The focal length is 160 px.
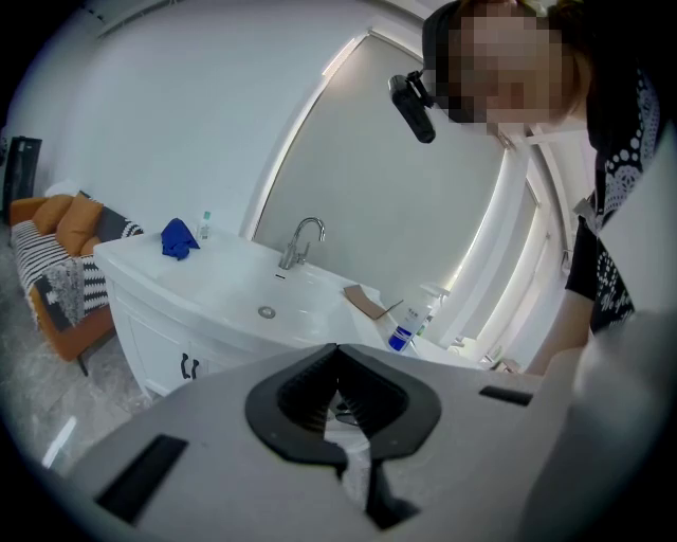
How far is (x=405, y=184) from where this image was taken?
91.0cm

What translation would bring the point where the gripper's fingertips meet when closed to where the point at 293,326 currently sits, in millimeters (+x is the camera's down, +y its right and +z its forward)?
(173, -174, 478)

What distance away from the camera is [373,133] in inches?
30.75

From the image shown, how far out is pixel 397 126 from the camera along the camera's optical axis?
77.8cm

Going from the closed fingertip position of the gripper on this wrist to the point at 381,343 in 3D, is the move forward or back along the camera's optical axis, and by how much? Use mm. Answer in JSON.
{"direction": "forward", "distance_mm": 377}

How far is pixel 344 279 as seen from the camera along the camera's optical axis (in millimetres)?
807

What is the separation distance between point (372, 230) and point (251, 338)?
0.881 meters

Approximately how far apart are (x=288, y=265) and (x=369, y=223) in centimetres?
55.9

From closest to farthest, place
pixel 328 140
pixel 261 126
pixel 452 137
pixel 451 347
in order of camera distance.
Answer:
pixel 261 126
pixel 328 140
pixel 452 137
pixel 451 347

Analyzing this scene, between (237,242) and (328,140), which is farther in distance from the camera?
(328,140)

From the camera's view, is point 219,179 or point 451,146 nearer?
point 219,179

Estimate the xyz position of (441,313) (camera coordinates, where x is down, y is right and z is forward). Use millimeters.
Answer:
(418, 960, 1277)

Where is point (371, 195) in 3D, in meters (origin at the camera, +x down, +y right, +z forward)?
(-0.440, 0.213, 0.902)

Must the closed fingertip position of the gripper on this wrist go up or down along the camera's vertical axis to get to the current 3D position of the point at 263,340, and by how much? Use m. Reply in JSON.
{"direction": "down", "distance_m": 0.093}

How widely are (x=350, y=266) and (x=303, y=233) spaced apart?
14.21 inches

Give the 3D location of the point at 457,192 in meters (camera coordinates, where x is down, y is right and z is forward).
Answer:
(-0.583, 0.926, 0.982)

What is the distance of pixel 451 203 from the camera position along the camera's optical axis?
1004 mm

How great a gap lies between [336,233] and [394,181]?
49.0cm

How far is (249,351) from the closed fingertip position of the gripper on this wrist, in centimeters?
35.5

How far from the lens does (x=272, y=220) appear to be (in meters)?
0.854

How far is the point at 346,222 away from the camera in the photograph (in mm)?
929

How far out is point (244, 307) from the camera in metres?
0.522

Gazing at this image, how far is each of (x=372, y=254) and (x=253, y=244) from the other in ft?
2.321

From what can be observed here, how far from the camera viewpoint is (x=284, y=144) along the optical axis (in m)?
0.691

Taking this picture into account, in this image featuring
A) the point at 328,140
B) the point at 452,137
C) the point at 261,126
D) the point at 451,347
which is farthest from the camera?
the point at 451,347

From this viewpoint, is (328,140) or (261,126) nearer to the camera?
(261,126)

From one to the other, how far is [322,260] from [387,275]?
0.475 m
